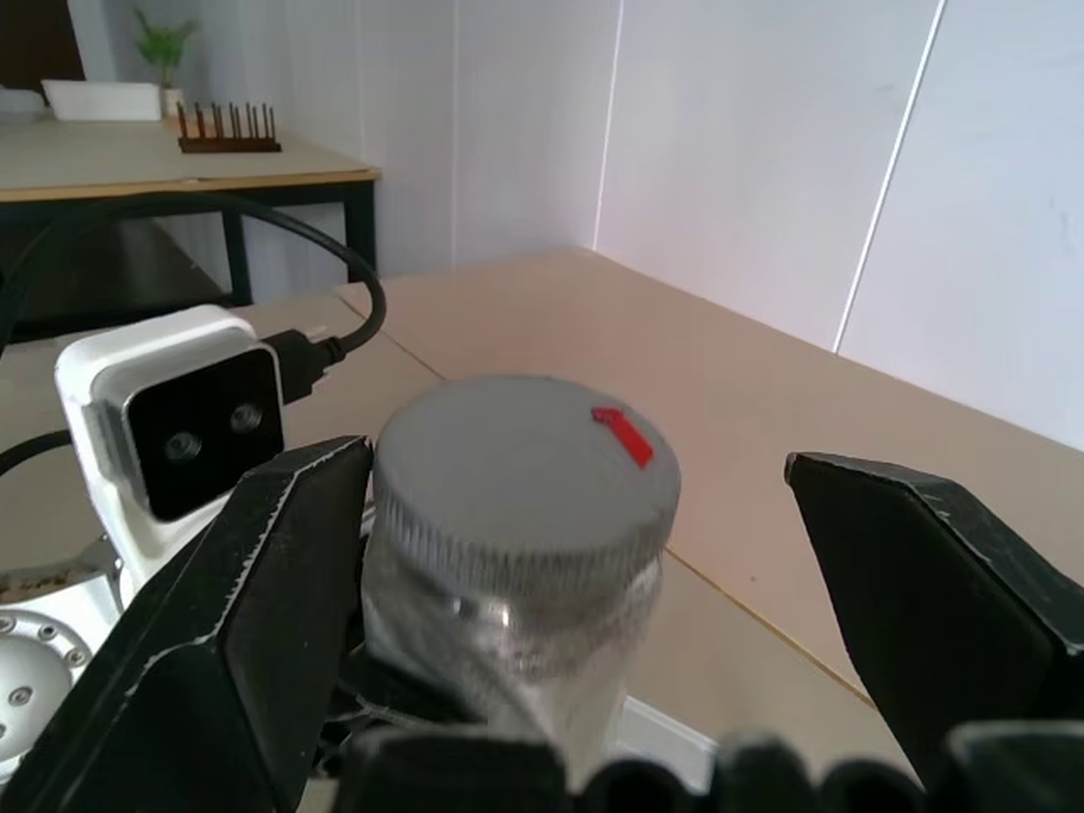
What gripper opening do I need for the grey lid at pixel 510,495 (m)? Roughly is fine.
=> Around 0.05 meters, I'd say.
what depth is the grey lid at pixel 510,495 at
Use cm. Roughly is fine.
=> About 9 centimeters.
